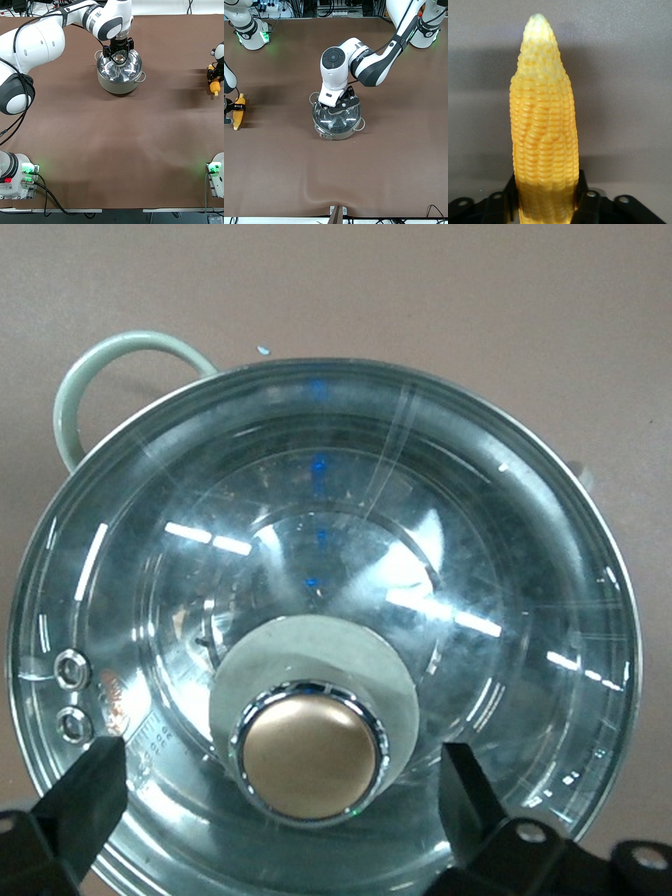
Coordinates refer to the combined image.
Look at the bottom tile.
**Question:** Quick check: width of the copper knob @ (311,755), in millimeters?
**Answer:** About 36 mm

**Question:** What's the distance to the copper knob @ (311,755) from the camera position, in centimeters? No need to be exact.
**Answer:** About 15 cm

